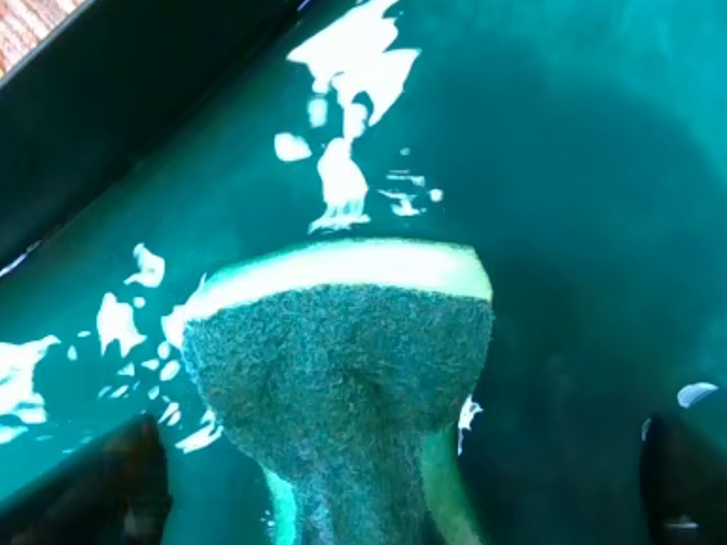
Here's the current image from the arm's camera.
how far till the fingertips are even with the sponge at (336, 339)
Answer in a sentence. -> Ignoring sideways offset, the sponge at (336, 339) is ahead of the fingertips along the gripper's pointing direction by 0.7 inches.
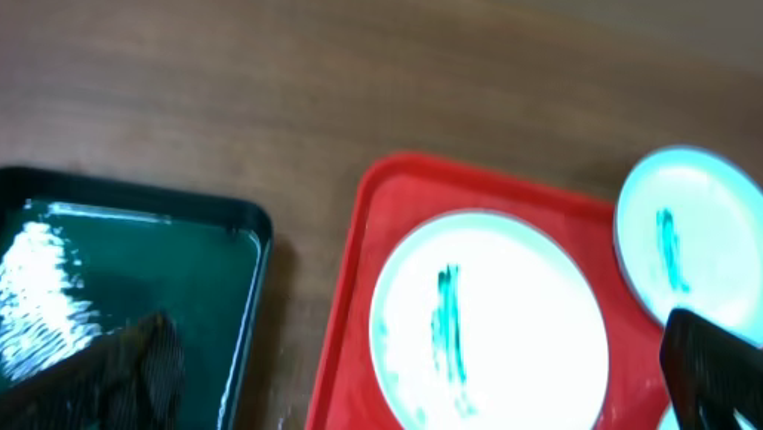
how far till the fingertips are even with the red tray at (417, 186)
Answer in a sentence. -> Ignoring sideways offset, the red tray at (417, 186) is ahead of the fingertips along the gripper's pointing direction by 11.8 inches.
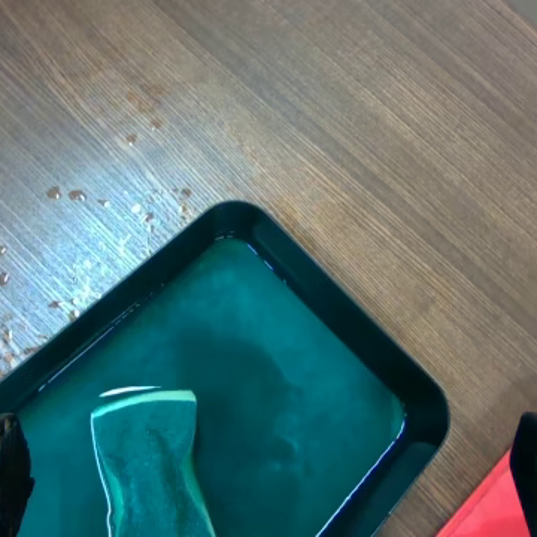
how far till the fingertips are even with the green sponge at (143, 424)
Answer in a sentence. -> Ignoring sideways offset, the green sponge at (143, 424) is ahead of the fingertips along the gripper's pointing direction by 4.9 inches.
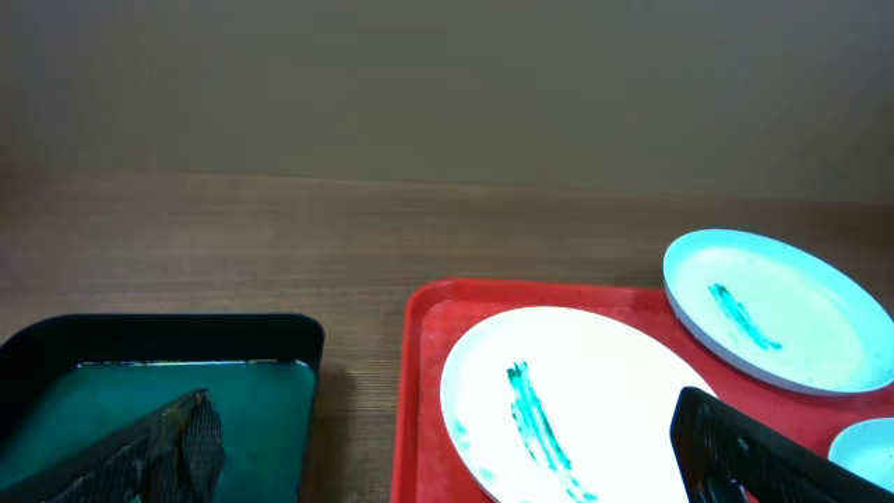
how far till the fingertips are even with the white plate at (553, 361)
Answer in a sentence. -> Ignoring sideways offset, the white plate at (553, 361) is ahead of the fingertips along the gripper's pointing direction by 8.0 inches.
